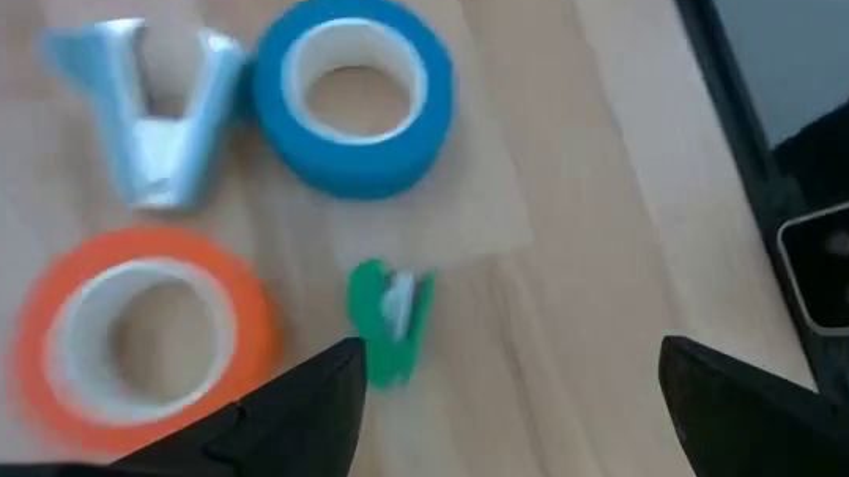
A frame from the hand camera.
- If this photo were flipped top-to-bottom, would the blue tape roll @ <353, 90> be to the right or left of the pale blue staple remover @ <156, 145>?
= right
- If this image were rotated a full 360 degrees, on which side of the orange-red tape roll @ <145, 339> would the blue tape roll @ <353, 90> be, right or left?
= right
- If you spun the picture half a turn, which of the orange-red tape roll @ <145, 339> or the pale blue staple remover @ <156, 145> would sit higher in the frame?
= the orange-red tape roll
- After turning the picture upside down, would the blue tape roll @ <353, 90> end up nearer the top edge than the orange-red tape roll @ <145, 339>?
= no
